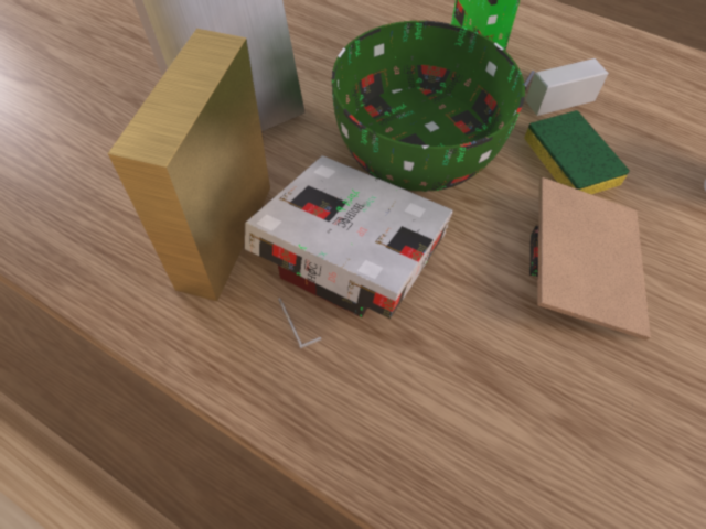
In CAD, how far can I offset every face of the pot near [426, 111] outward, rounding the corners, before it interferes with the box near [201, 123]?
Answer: ~0.09 m
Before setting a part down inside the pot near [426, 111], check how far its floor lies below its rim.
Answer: ~0.08 m
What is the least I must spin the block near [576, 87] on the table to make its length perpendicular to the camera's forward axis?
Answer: ~20°
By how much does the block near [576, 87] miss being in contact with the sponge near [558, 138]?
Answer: ~0.03 m
